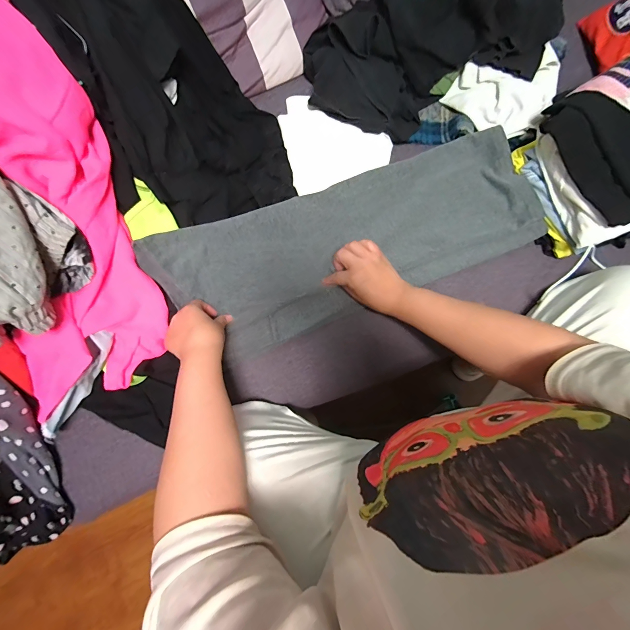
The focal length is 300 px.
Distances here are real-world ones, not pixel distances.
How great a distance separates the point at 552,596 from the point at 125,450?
573mm

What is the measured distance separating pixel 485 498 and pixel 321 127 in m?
0.65

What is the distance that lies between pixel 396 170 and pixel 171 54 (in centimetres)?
41.0

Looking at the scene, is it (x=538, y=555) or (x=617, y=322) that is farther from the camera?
(x=617, y=322)

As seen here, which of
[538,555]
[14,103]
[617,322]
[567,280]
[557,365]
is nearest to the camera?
[538,555]

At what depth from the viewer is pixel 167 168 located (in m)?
0.48

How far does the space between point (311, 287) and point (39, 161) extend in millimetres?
416

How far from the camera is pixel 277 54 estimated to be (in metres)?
0.59

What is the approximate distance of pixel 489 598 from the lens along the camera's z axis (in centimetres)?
18.7

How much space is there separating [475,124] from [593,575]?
70.1 cm

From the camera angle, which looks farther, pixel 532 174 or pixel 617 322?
pixel 532 174

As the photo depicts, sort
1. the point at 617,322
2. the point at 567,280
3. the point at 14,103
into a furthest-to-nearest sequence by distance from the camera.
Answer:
the point at 567,280
the point at 617,322
the point at 14,103

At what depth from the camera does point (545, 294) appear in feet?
1.78

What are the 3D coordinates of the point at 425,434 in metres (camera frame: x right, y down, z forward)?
(0.124, 0.134, 0.339)

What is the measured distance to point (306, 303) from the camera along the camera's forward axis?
1.873 feet

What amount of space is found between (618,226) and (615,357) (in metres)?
0.29

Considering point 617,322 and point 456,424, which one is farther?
point 617,322

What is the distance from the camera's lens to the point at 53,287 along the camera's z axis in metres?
0.45

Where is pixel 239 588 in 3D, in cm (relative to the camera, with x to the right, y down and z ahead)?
(-5.8, 21.0, 23.2)

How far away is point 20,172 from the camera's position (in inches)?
15.51

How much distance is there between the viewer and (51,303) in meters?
0.44

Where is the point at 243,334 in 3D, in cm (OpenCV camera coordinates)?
(-12.8, 3.4, 54.0)

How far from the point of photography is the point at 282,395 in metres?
0.54
